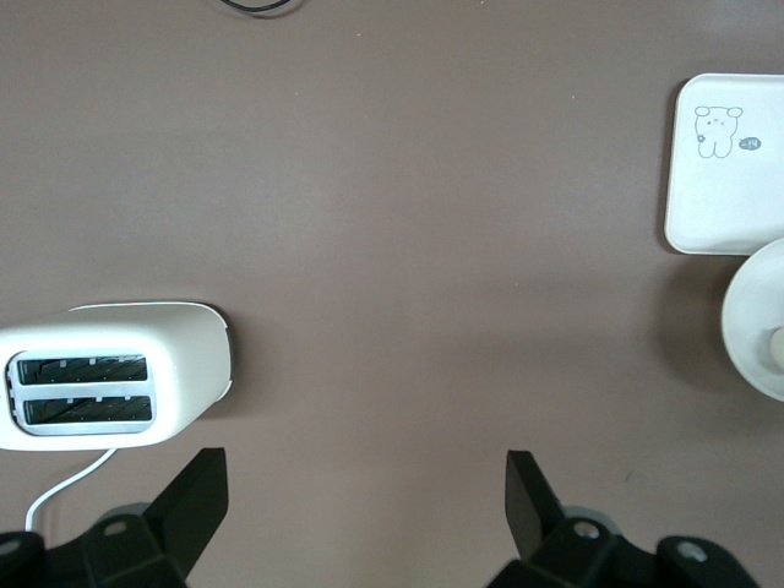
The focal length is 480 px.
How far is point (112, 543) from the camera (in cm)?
10.1
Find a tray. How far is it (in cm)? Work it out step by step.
Location: (725, 196)
Edge pixels: (724, 74), (724, 254)
Size in the image = 254 − 74 = 180 px
Physical size ≈ 22.2 cm
Depth = focal length × physical size / size in the image = 480 × 22.2 / 180 = 59.2 cm
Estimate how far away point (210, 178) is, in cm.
59.2
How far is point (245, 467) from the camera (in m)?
0.640
